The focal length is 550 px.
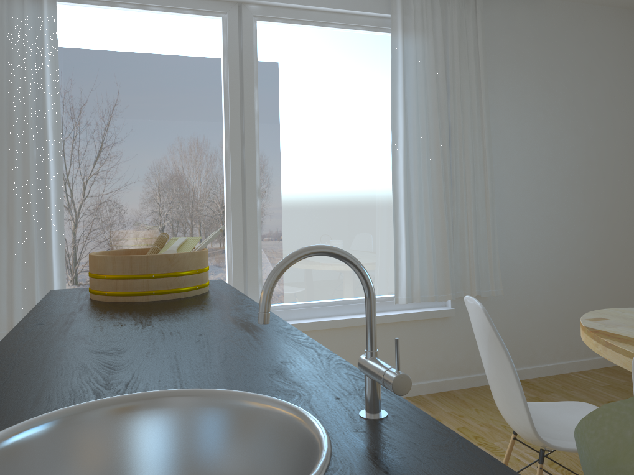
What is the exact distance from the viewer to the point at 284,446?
719 millimetres

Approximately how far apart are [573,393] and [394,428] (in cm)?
340

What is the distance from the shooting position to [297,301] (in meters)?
3.43

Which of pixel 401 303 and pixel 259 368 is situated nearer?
pixel 259 368

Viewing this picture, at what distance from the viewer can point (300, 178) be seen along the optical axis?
341cm

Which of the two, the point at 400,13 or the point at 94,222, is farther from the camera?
the point at 400,13

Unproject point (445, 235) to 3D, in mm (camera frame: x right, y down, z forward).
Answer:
(819, -11, 3510)

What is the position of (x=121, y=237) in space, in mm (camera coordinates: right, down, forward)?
(-1093, -3, 3078)

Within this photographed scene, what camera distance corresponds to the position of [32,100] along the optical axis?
2.75 m

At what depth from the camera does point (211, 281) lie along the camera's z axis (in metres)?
2.09

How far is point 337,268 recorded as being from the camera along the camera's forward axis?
3.52m

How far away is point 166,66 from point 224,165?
0.66 meters

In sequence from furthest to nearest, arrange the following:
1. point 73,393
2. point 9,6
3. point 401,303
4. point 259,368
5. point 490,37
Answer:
point 490,37
point 401,303
point 9,6
point 259,368
point 73,393

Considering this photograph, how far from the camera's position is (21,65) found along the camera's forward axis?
8.94 feet

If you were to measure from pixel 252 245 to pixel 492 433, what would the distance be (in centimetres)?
168

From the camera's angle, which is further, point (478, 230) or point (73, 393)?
point (478, 230)

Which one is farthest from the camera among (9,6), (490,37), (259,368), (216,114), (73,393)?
(490,37)

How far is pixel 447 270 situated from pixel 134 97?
2.15 meters

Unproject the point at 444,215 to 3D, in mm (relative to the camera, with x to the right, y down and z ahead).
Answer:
(813, -142, 3506)

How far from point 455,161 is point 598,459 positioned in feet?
11.5

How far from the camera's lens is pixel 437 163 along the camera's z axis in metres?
3.51

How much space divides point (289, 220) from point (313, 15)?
129cm

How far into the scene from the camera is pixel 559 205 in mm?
3966
